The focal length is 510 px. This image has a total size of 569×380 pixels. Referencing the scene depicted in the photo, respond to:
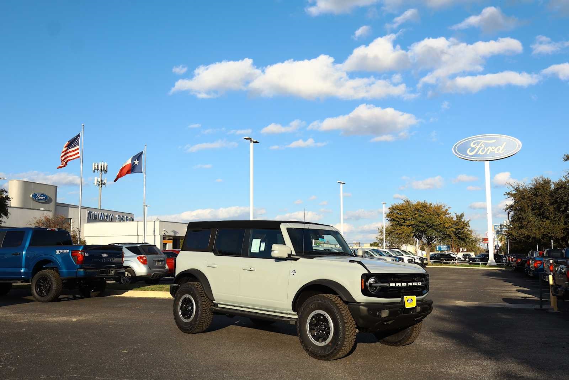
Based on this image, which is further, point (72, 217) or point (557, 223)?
point (72, 217)

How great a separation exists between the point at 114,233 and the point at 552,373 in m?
60.7

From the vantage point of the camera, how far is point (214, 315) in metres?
11.5

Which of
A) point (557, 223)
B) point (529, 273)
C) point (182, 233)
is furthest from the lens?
point (182, 233)

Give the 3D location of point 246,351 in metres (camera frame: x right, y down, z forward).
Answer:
(-0.57, 2.46, 7.76)

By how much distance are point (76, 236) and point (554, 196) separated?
1922 inches

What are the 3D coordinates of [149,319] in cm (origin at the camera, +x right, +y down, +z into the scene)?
(-289, 277, 1089)

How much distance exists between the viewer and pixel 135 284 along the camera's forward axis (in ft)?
69.1

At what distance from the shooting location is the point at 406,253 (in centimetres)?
4594

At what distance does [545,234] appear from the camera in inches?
1756

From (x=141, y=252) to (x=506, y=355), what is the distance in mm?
14857

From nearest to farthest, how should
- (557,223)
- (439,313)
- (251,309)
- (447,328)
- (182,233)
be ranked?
(251,309)
(447,328)
(439,313)
(557,223)
(182,233)

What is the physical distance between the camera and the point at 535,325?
415 inches

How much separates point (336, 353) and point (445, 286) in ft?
54.5

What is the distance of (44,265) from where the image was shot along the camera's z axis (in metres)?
14.4

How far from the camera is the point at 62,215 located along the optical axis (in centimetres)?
6306

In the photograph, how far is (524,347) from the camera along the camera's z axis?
819 centimetres

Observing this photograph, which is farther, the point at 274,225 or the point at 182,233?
the point at 182,233

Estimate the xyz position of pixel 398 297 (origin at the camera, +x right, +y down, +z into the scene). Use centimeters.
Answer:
(165, 156, 738)

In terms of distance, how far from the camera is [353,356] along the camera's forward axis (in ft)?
24.6

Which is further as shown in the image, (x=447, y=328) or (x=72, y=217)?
(x=72, y=217)

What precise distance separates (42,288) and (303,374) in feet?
34.1

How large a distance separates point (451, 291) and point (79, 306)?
13.3 m
